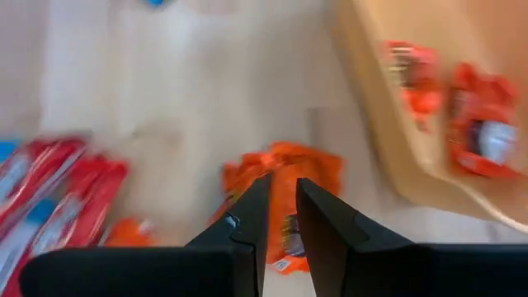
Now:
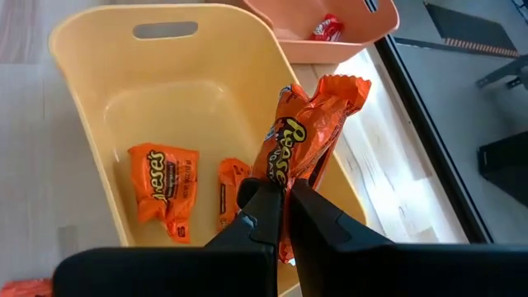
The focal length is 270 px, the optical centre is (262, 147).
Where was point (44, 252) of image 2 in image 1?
[298, 126]
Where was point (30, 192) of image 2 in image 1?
[284, 74]
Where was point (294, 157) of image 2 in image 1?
moved
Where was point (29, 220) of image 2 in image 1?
[285, 97]
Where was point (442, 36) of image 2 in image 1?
out of view
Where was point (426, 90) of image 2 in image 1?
out of view
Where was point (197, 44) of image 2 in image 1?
out of view
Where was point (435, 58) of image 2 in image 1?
out of view
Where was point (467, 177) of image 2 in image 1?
out of view
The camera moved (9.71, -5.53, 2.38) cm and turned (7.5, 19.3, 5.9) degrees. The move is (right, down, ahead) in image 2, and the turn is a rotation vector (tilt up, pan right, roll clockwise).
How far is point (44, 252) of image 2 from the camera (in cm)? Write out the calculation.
Match in image 1: (298, 126)
Lens distortion: small
With the camera's turn undone = (298, 126) rotated by (-7.5, -19.3, -5.9) degrees = (206, 163)
Shift in x = 206 - 44 = 162 px
Pixels from centre = 206 - 262 = -56 px
Depth = (focal length * move right - pixels from centre * move ahead) / shift = (270 * 9.71 - (-56) * 2.38) / 162 = (2621.7 - (-133.28)) / 162 = 2754.98 / 162 = 17.0 cm
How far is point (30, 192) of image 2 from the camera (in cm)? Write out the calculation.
Match in image 1: (284, 74)
Lens distortion: small
With the camera's turn undone = (284, 74) rotated by (-7.5, -19.3, -5.9) degrees = (186, 112)
Shift in x = 186 - 30 = 156 px
Pixels from centre = 186 - 262 = -76 px
Depth = (focal length * move right - pixels from centre * move ahead) / shift = (270 * 9.71 - (-76) * 2.38) / 156 = (2621.7 - (-180.88)) / 156 = 2802.58 / 156 = 18.0 cm
